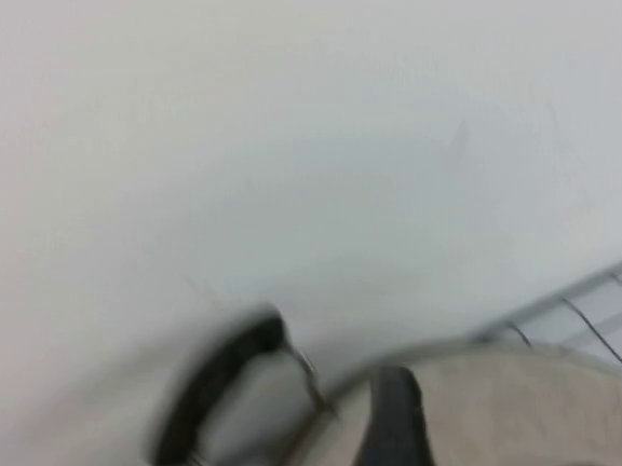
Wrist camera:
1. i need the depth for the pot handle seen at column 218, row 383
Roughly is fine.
27cm
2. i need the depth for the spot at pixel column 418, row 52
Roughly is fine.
30cm
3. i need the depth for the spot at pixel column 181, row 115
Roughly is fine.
26cm
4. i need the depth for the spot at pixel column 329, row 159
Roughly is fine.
32cm
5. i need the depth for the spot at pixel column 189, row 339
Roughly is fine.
36cm
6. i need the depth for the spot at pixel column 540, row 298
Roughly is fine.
48cm
